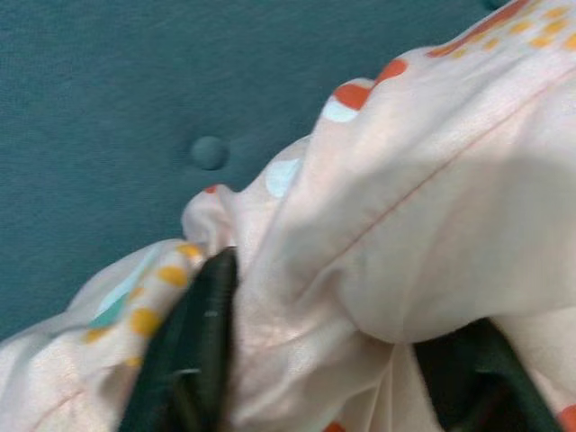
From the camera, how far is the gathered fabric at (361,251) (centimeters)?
7.0 centimeters.
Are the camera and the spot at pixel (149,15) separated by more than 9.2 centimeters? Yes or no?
Yes.
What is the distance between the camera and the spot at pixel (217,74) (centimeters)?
21.7 centimeters.
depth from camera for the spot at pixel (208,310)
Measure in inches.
3.1 inches.
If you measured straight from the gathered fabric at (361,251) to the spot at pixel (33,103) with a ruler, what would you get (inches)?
7.6 inches.
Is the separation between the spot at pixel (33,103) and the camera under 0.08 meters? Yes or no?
No.
